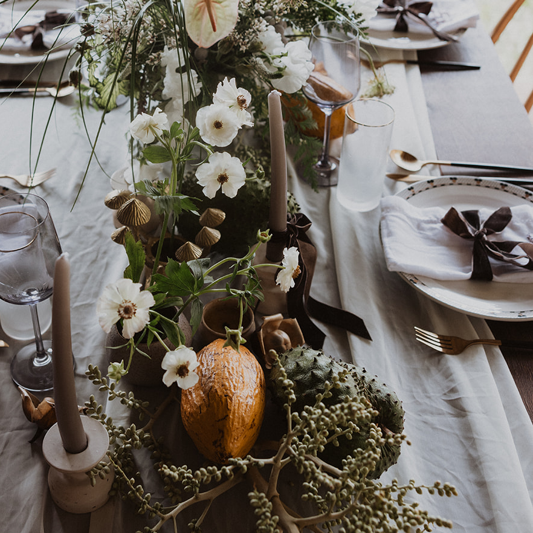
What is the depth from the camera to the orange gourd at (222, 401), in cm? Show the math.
Opposite edges: (220, 338), (220, 464)
True span across the line of sight ≈ 12.6 cm
Span in pixels = 464 − 338 = 126 px
Focal length ≈ 680 px
Distance from the camera = focal length × true span ÷ span in pixels = 680 × 12.6 ÷ 126 = 68.0 cm
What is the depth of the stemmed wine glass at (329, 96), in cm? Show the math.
Opposite edges: (330, 21), (330, 186)
True span across the line of sight ≈ 25.9 cm
Span in pixels = 186 − 21 = 165 px
Distance from the camera = focal length × true span ÷ span in pixels = 680 × 25.9 ÷ 165 = 106.7 cm
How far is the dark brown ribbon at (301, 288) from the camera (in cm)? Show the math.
Opposite edges: (299, 213), (366, 339)
True span across the line of sight ≈ 18.2 cm
Span in pixels = √((366 − 299)² + (339 − 213)²) = 143 px
Distance from the camera = focal length × true span ÷ span in pixels = 680 × 18.2 ÷ 143 = 86.5 cm
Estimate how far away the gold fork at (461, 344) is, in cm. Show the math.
Opposite edges: (414, 330), (500, 343)
True span across the line of sight ≈ 11.2 cm
Span in pixels = √((500 − 414)² + (343 − 330)²) = 87 px
Distance from the camera = focal length × true span ÷ span in pixels = 680 × 11.2 ÷ 87 = 87.5 cm
